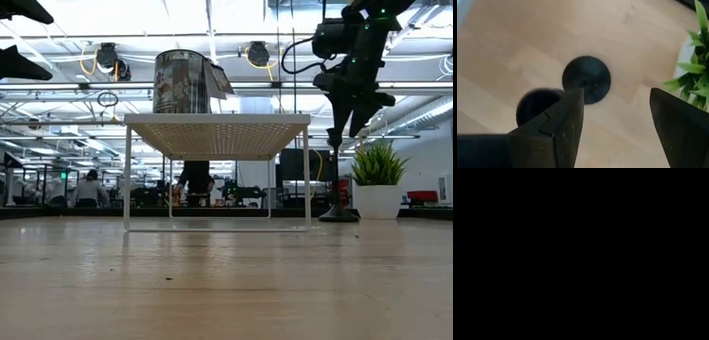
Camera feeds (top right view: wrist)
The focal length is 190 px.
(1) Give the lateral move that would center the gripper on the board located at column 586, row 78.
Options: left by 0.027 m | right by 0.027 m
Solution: left by 0.027 m
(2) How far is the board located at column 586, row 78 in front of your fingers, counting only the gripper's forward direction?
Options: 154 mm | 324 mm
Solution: 154 mm
